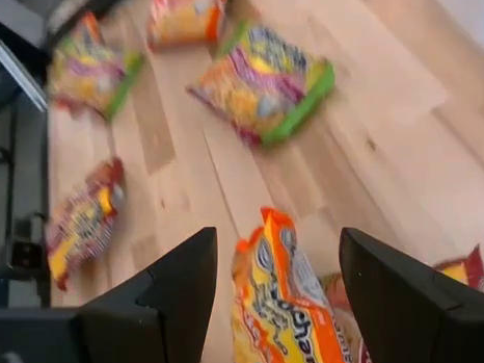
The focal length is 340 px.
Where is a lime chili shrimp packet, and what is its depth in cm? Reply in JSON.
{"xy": [264, 84], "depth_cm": 33.8}
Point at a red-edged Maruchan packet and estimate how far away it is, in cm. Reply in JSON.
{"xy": [80, 226], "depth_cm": 39.3}
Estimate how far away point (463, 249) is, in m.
0.235
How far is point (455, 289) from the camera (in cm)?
6.4
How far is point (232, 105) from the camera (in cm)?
34.7
